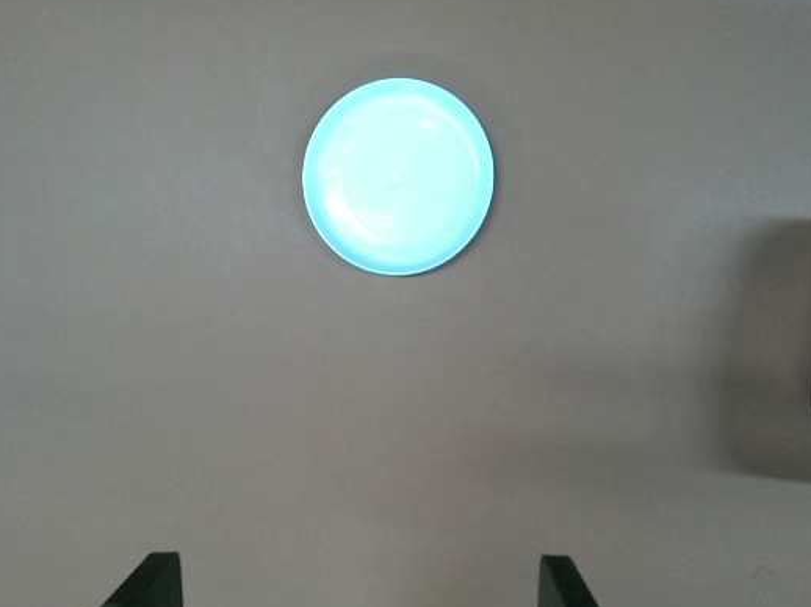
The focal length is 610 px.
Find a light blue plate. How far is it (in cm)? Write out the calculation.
Pixel: (398, 169)
Edge pixels: (397, 79), (397, 274)
Span in pixels = 274 - 79 = 195 px
Physical span: about 18.6 cm
Depth = focal length * physical span / span in pixels = 610 * 18.6 / 195 = 58.2 cm
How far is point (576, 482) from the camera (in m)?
0.630
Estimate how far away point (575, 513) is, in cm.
63.4
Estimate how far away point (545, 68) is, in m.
0.576
